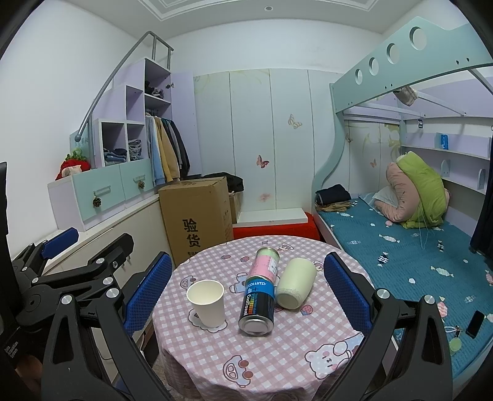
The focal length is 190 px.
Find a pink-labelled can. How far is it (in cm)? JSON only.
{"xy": [264, 266], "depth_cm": 42.5}
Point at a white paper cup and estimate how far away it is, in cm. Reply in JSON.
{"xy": [206, 294], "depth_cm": 35.0}
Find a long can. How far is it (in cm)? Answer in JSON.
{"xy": [255, 320], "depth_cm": 27.8}
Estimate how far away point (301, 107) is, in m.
1.645
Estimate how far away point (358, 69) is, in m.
0.930
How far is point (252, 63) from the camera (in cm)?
155.8
